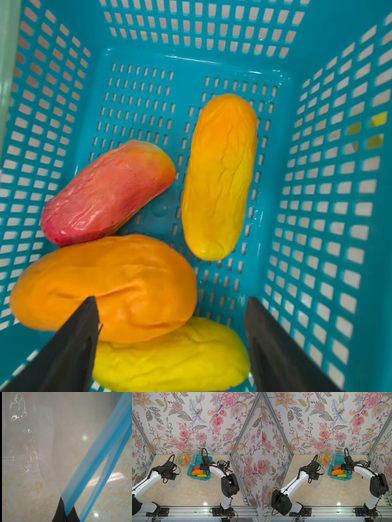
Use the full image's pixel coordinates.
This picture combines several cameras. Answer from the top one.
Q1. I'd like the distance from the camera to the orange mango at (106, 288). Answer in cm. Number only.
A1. 13.5

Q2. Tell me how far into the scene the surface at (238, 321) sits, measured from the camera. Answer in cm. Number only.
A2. 19.3

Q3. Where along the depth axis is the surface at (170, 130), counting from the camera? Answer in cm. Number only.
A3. 20.4

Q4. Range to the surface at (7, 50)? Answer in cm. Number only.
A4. 11.3

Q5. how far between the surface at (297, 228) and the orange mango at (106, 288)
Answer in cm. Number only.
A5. 13.7

